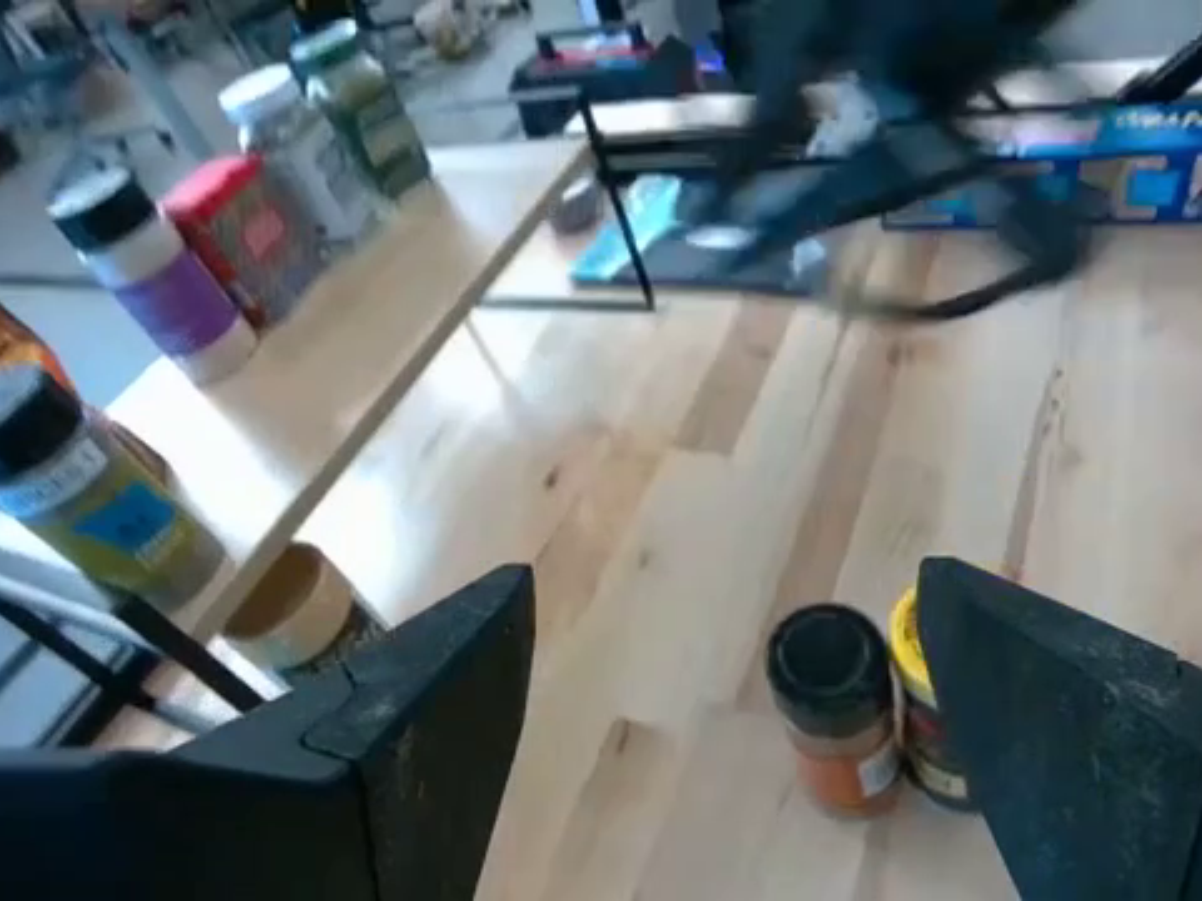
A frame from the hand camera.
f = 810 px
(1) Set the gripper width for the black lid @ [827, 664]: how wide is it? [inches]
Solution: 1.7 inches
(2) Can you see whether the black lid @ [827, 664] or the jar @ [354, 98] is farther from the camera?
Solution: the jar
